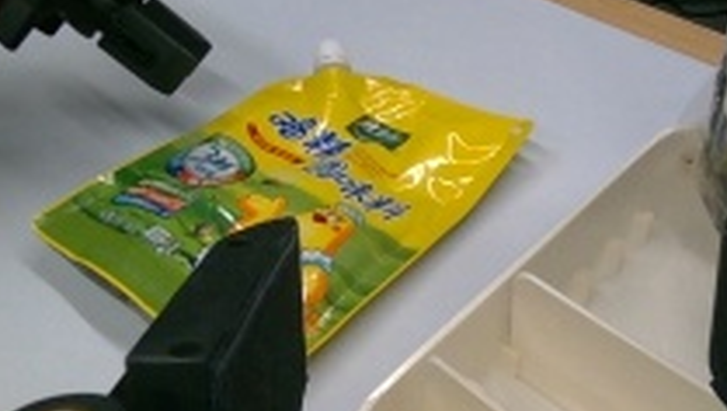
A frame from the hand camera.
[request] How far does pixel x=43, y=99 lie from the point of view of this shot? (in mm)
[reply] 461
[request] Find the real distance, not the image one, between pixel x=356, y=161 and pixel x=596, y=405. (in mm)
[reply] 176
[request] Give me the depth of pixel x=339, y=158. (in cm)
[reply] 38.5
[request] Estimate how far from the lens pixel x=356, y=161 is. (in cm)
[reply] 38.5
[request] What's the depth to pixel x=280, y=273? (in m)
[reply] 0.089
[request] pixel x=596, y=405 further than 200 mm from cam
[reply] Yep.
